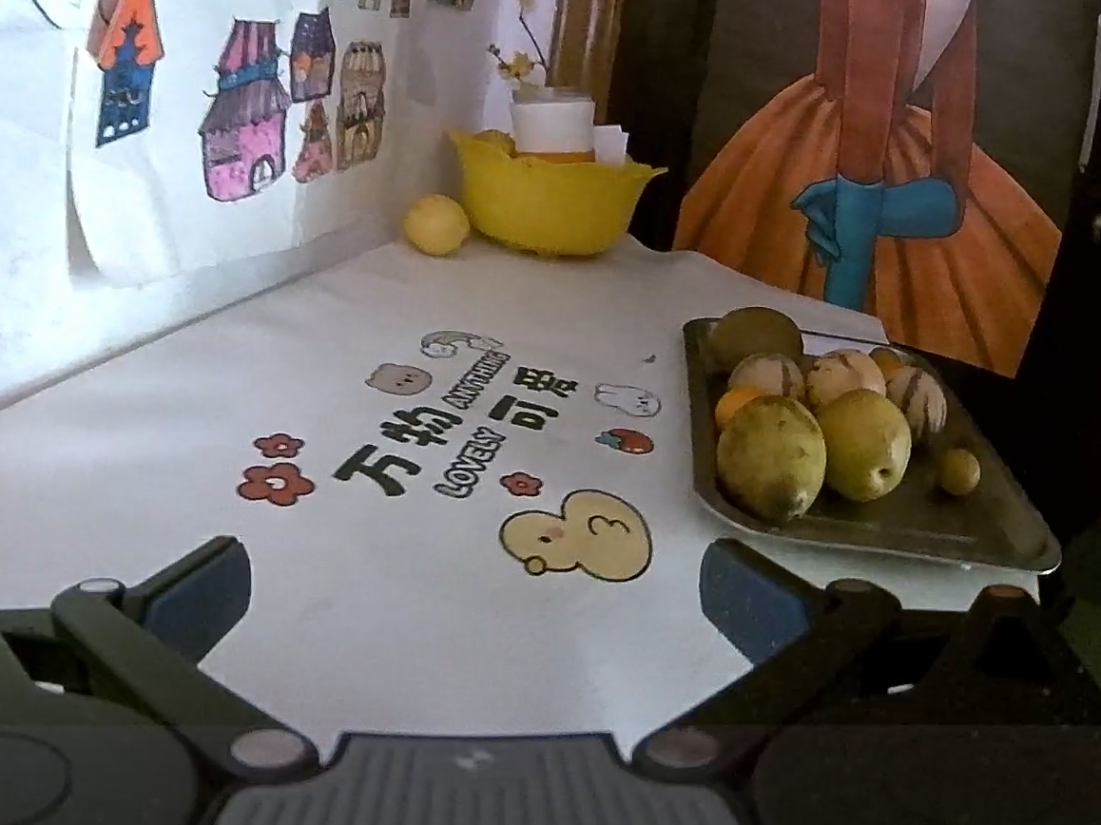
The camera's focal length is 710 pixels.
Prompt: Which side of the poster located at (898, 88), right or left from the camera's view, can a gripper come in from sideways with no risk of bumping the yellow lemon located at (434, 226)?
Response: right

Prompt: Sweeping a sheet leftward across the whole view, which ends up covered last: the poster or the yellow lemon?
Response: the yellow lemon

